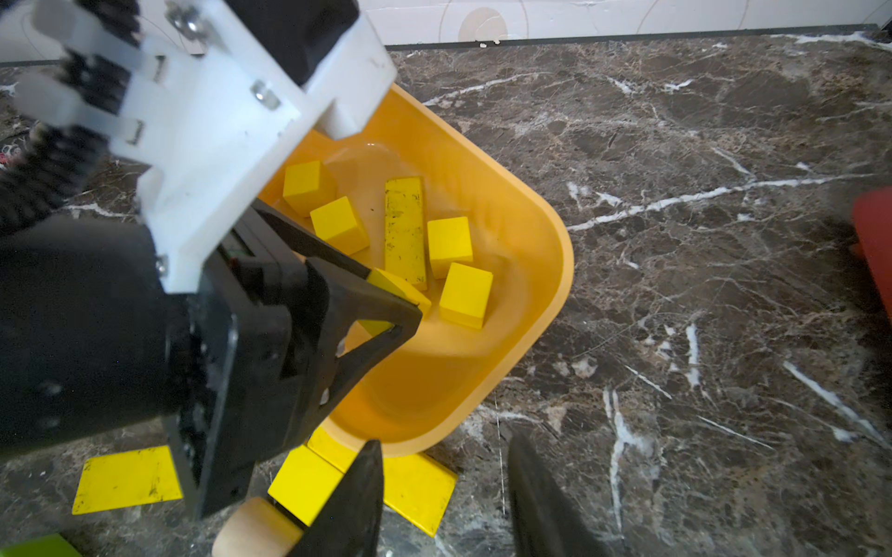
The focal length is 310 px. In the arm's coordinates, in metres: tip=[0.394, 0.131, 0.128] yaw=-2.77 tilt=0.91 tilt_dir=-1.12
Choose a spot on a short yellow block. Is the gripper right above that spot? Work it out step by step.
Short yellow block: at (462, 300)
Going straight down, the gripper lands at: (463, 443)
Gap right in the image ≈ 0.003 m
Gap up in the image ≈ 0.077 m
Image right, in the arm's axes = (cos(yaw), sin(yaw)) = (cos(-2.77), sin(-2.77)) = (-0.932, -0.363)
Image up, in the arm's axes = (-sin(yaw), cos(yaw)) = (0.363, -0.932)
Move = gap right · image right + gap up · image up = 0.003 · (-0.932, -0.363) + 0.077 · (0.363, -0.932) = (0.025, -0.073) m
Target = tip + move = (0.394, 0.131) + (0.025, -0.073) = (0.419, 0.058) m
Distance to move = √(0.025² + (-0.073)²) = 0.077 m
Lined up (within 0.02 m)? 0.077 ≥ 0.02, so no
